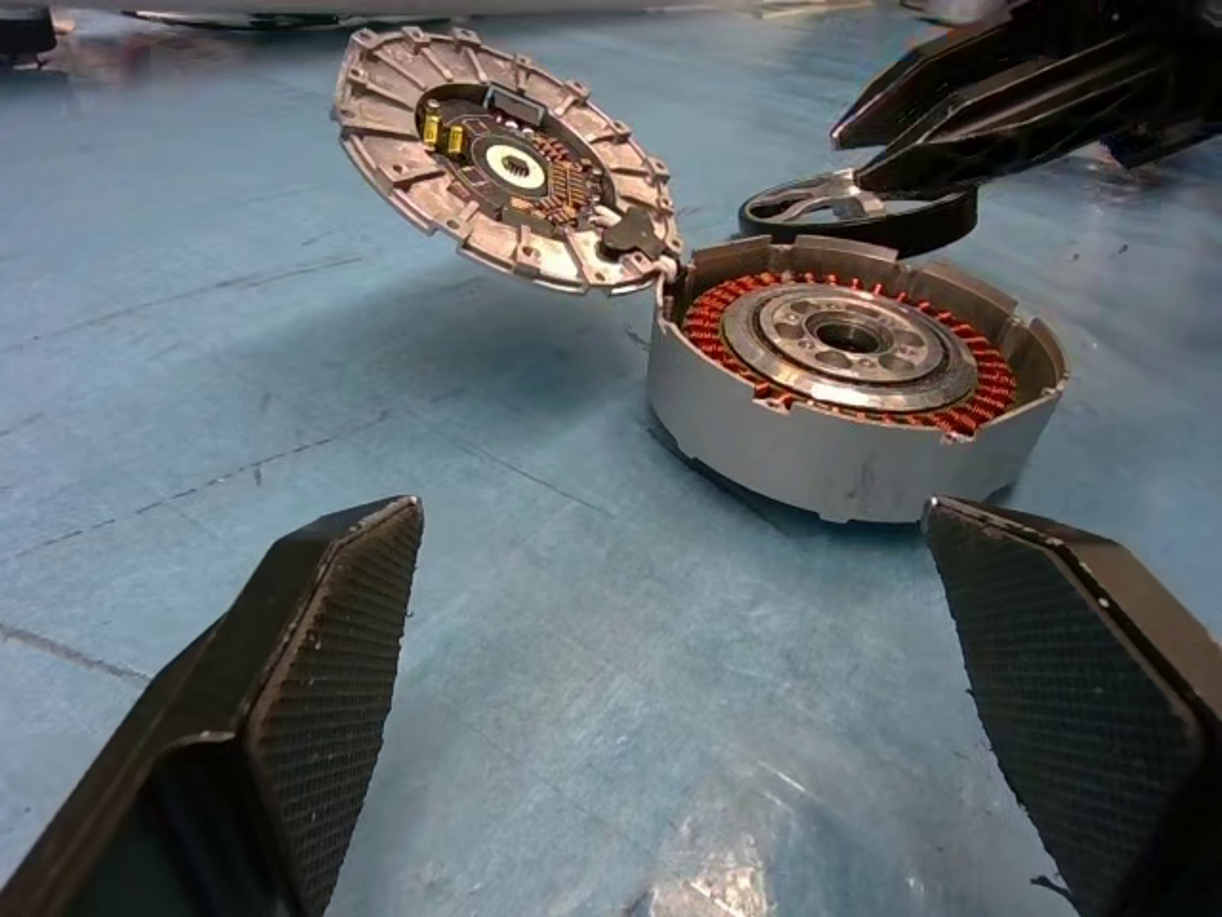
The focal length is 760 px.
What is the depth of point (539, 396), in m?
0.196
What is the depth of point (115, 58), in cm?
43.2
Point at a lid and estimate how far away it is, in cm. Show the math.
Location: (493, 153)
Edge pixels: (338, 80), (681, 245)
Apparent size = sqrt((681 - 338)^2 + (245 - 80)^2) = 381 px
True size ≈ 8.9 cm
Depth = focal length * true size / apparent size = 760 * 8.9 / 381 = 17.8 cm
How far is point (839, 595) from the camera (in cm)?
15.0
